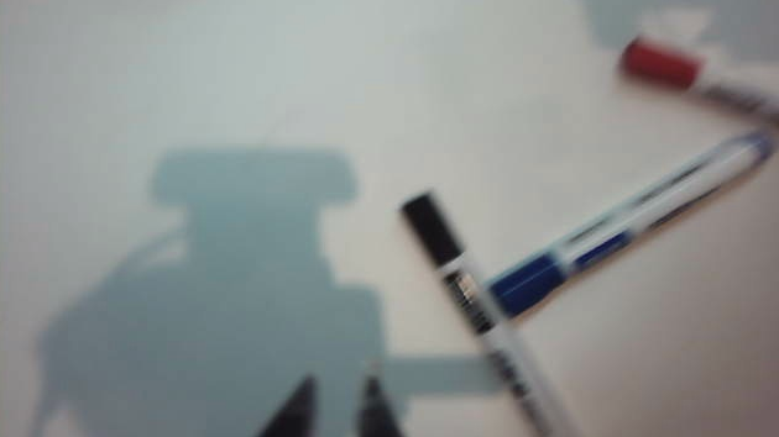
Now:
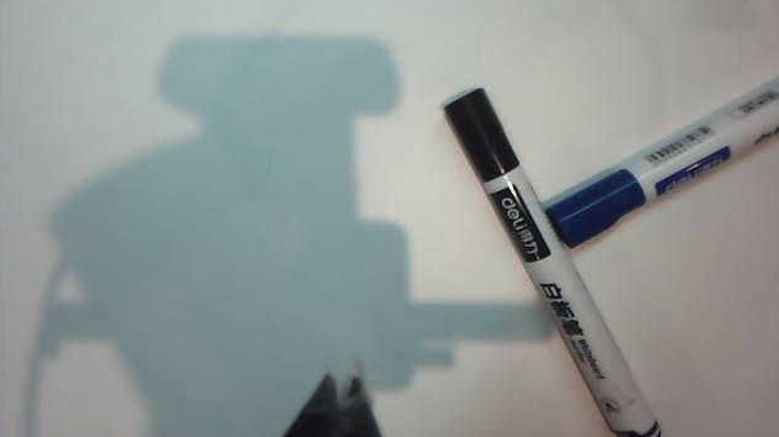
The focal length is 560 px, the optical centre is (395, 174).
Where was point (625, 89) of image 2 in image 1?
[548, 183]
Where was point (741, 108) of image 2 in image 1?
[640, 195]
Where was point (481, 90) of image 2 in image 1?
[433, 190]
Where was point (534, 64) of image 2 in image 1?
[473, 165]
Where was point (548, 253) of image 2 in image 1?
[493, 325]
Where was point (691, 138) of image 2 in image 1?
[603, 222]
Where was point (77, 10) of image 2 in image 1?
[86, 133]
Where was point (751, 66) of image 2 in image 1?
[646, 161]
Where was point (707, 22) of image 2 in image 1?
[608, 128]
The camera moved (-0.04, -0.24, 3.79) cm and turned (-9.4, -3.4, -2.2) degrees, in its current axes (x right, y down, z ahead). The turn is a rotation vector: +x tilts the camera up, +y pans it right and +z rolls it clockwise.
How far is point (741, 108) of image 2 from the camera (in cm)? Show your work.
Match in image 1: (640, 195)
Lens distortion: small
Without the rotation = (640, 195) rotated by (9.4, 3.4, 2.2) degrees = (683, 112)
Shift in x = 683 - 741 = -58 px
Pixels from centre = 683 - 395 = 288 px
Depth = (focal length * move right - pixels from centre * move ahead) / shift = (560 * (-0.04) - 288 * 3.79) / (-58) = (-22.4 - 1091.52) / (-58) = -1113.92 / (-58) = 19.2 cm
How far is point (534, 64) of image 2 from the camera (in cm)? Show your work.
Match in image 1: (473, 165)
Lens distortion: small
Without the rotation = (473, 165) rotated by (9.4, 3.4, 2.2) degrees = (511, 75)
Shift in x = 511 - 534 = -23 px
Pixels from centre = 511 - 395 = 116 px
Depth = (focal length * move right - pixels from centre * move ahead) / shift = (560 * (-0.04) - 116 * 3.79) / (-23) = (-22.4 - 439.64) / (-23) = -462.04 / (-23) = 20.1 cm
